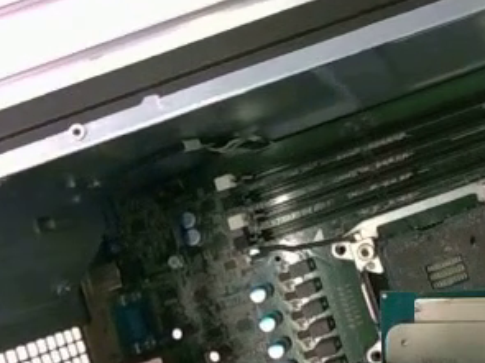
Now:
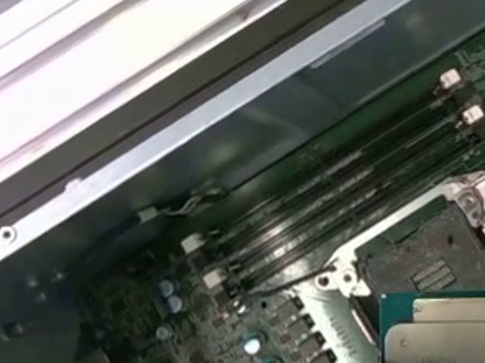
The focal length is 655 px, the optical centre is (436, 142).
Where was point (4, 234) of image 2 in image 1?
[74, 130]
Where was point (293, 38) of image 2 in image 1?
[392, 9]
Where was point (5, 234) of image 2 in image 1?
[75, 131]
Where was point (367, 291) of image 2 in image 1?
[380, 269]
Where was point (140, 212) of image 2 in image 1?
[185, 141]
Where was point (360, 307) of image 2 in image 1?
[370, 283]
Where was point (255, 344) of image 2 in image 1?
[261, 294]
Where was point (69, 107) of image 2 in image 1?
[134, 25]
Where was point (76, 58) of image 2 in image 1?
out of view
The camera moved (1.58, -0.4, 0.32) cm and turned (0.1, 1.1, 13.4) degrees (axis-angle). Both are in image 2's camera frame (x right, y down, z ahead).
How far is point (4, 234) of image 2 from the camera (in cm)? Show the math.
In image 1: (74, 130)
Lens distortion: too large to triangulate
Depth ≈ 18.1 cm
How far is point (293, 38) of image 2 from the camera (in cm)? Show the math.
In image 1: (392, 9)
Lens distortion: small
Without the rotation = (392, 9) rotated by (-0.1, -1.1, -13.4) degrees = (350, 25)
Disparity in x = 350 - 293 = 57 px
Pixels from centre = 350 - 436 = -86 px
Depth = (focal length × move right - pixels from centre × move ahead) / disparity = (655 × 1.58 - (-86) × 0.32) / 57 = (1034.9 - (-27.52)) / 57 = 1062.42 / 57 = 18.6 cm
